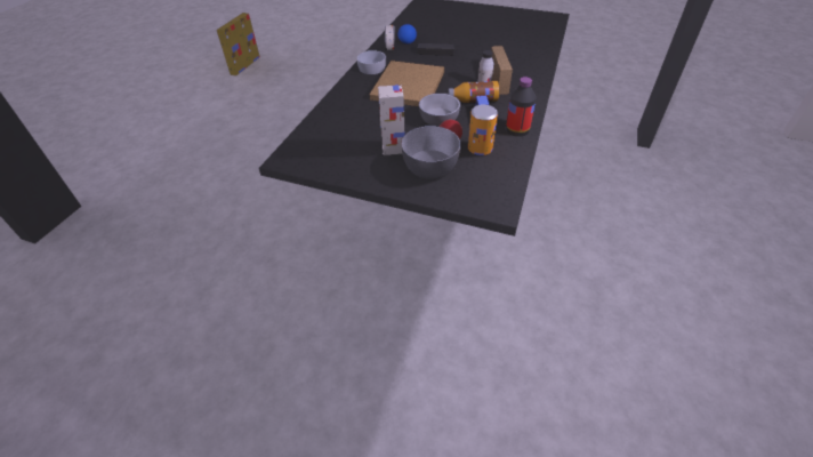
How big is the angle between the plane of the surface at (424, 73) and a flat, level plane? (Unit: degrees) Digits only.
0

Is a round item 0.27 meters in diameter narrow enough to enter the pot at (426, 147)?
No

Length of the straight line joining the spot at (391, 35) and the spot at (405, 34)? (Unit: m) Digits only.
0.08

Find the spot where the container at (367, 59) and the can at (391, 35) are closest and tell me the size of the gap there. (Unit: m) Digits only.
0.06

